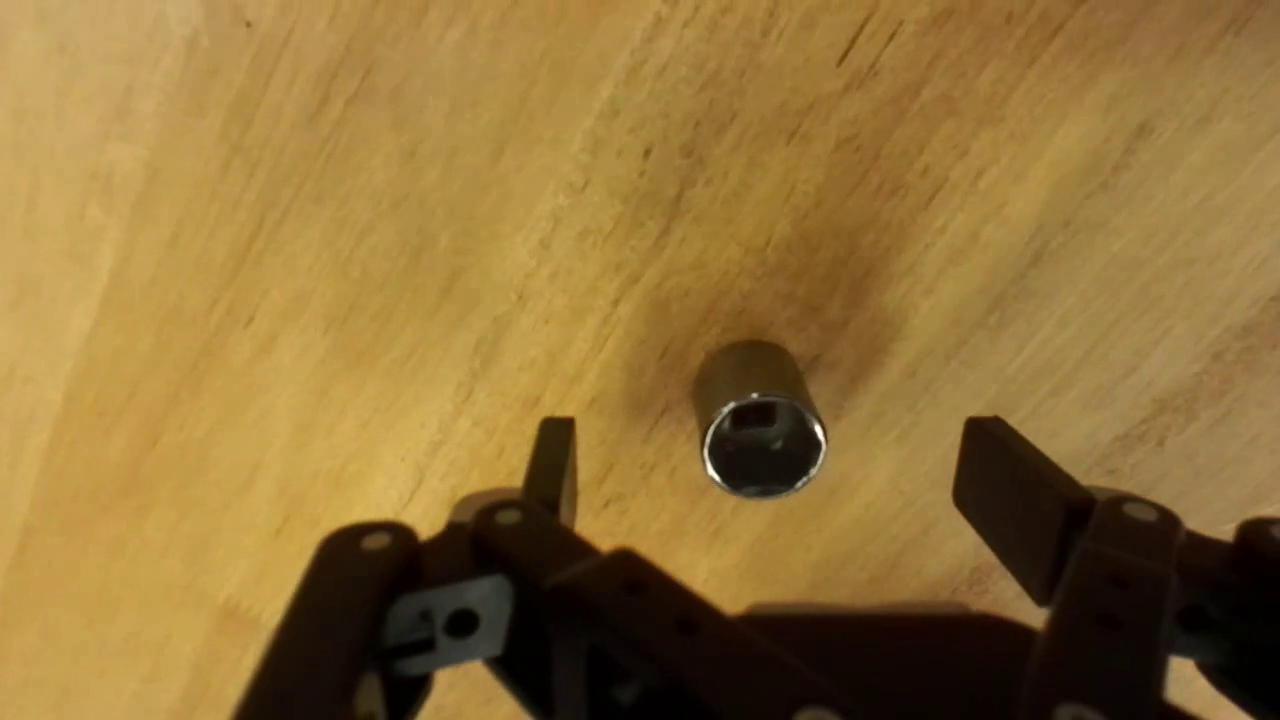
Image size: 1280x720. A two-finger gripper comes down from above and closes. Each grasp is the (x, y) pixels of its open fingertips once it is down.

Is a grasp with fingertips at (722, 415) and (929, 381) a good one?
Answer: No

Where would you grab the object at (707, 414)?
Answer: [[652, 427], [853, 382]]

